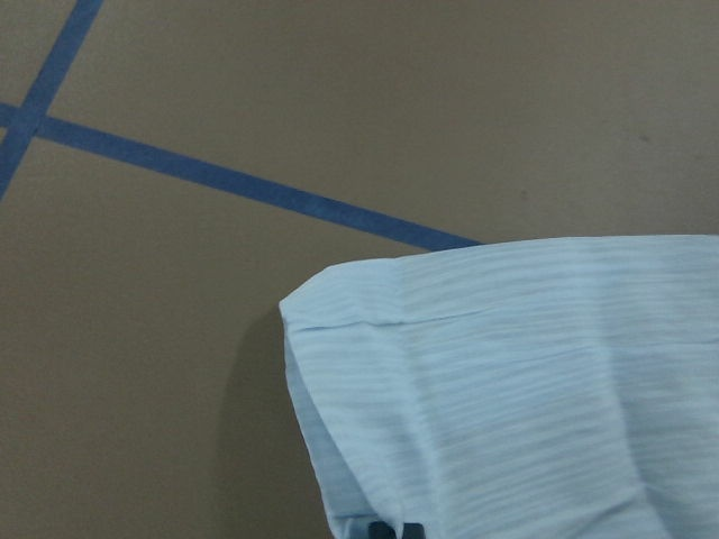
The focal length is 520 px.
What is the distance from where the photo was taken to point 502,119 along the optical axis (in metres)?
0.23

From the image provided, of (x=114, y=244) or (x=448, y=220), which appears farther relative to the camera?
(x=448, y=220)

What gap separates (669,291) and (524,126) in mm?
94

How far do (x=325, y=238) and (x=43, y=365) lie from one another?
110mm

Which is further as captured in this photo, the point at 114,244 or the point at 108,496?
the point at 114,244

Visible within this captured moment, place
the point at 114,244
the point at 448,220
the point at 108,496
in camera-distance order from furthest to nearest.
the point at 448,220
the point at 114,244
the point at 108,496

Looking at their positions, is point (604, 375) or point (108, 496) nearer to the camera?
point (108, 496)

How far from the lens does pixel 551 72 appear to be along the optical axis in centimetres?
24.4

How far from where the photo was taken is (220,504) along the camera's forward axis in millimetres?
177

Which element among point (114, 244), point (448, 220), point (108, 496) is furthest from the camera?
point (448, 220)

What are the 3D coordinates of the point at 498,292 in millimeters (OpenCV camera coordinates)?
(55, 8, 209)

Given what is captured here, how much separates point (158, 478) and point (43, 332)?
6.6cm

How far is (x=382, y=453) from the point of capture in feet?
0.59

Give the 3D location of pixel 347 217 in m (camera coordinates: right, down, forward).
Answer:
(-0.005, -0.022, 0.211)

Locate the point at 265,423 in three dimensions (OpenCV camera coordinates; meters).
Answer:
(-0.034, 0.054, 0.186)

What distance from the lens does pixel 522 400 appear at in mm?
198

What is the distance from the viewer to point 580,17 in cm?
25.6

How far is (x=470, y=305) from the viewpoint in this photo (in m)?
0.20

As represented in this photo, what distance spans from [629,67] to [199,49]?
0.20m

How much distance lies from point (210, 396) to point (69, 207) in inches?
3.53

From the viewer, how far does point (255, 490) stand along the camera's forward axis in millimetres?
180

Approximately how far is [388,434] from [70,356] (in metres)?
0.12

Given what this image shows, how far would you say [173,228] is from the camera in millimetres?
200
